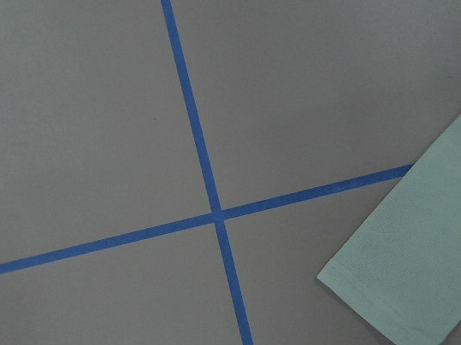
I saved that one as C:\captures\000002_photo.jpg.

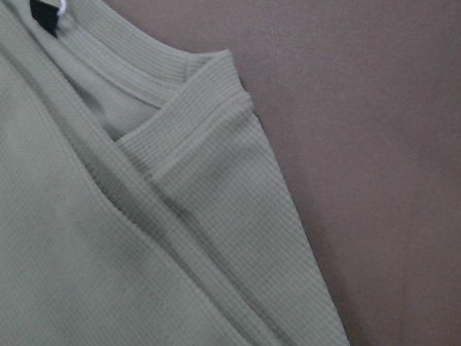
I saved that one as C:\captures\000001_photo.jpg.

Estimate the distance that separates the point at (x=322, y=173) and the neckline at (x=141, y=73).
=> 9.0 cm
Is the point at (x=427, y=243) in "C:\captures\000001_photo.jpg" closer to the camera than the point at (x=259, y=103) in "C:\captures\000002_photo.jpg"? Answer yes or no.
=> yes
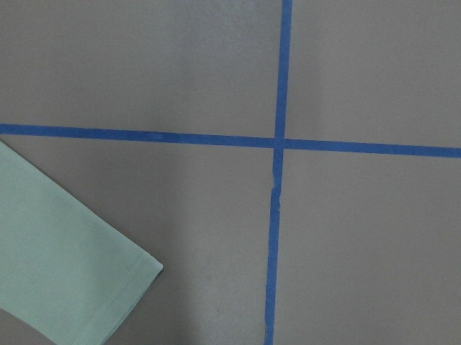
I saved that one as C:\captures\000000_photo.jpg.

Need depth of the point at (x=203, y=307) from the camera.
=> 33.8 cm
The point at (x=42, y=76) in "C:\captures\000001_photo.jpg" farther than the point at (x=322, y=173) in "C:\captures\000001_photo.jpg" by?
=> 4.3 cm
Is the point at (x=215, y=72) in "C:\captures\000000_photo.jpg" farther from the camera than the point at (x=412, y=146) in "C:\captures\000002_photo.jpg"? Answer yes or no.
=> no
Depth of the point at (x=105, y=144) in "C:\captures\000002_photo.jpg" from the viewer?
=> 39.8 cm
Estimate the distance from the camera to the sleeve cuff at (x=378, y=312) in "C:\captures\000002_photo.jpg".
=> 36.4 cm
